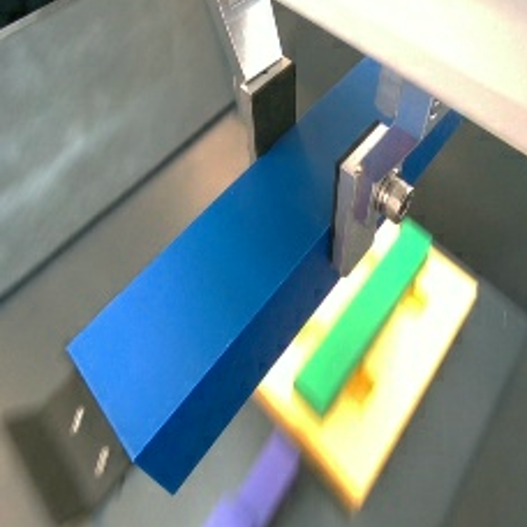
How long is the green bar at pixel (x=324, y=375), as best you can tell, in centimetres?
20.3 centimetres
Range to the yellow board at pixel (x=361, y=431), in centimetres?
34.9 centimetres
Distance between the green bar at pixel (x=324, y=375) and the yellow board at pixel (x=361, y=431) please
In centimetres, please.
5.5 centimetres
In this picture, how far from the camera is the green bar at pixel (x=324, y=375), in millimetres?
345 millimetres
